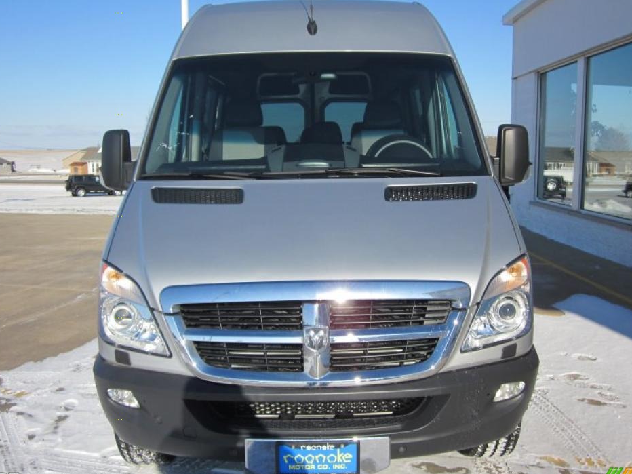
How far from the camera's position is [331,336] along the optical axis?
2615 millimetres

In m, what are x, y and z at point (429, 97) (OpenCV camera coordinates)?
(0.71, -0.88, 3.90)

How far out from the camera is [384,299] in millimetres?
2628

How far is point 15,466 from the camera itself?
3.41 metres

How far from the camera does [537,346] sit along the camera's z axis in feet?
17.2

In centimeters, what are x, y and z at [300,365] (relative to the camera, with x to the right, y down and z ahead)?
(-7, 55, 264)

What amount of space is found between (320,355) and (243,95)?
79.1 inches

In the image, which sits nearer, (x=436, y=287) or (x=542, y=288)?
(x=436, y=287)

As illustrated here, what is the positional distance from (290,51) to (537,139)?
394 inches

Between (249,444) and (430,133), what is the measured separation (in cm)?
216

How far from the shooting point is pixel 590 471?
3.25 metres

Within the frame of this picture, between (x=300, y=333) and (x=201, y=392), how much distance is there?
48 centimetres

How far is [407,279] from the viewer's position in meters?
2.66

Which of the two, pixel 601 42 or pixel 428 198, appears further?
pixel 601 42

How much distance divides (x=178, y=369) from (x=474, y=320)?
1300mm

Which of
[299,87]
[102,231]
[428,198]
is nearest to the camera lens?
[428,198]

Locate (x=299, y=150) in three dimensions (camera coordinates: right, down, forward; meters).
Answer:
(-0.10, -0.51, 3.66)

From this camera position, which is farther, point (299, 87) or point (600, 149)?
point (600, 149)

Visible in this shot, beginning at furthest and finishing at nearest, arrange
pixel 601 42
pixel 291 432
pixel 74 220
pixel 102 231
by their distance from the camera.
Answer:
1. pixel 74 220
2. pixel 102 231
3. pixel 601 42
4. pixel 291 432

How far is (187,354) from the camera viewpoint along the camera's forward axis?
2.66 meters

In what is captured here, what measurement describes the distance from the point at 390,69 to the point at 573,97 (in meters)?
8.29

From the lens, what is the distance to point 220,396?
8.54 ft

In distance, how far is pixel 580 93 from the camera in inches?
411
